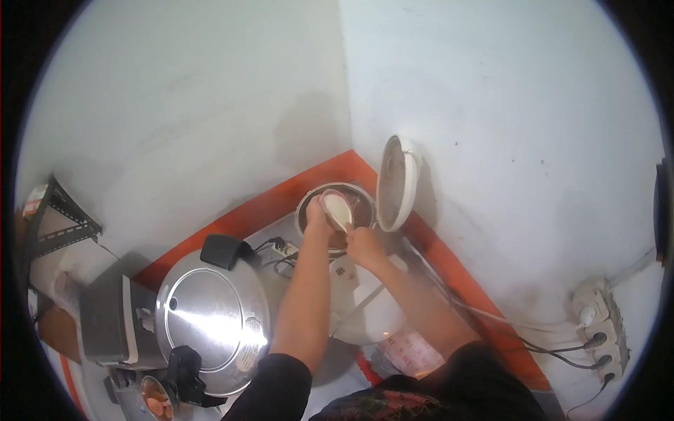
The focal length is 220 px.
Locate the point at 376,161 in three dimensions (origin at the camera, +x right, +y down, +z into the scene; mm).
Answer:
(113, -173, 722)

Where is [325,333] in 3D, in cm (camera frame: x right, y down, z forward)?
(-3.3, 22.0, 34.2)

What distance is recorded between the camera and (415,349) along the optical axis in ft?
1.949

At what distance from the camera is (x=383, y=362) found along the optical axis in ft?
1.871

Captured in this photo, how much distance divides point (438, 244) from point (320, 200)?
474 millimetres

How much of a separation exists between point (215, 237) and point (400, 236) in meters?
0.662

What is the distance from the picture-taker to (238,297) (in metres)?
0.389

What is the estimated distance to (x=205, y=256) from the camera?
42.8cm

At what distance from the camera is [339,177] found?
943 mm

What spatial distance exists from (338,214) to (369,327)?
0.292 m

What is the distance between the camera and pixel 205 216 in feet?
2.191

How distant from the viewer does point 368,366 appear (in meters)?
0.571

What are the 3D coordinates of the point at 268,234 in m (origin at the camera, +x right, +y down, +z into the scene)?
(-0.312, 0.093, 0.855)

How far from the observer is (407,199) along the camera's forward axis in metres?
0.434

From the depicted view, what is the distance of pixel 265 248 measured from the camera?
85.4 centimetres
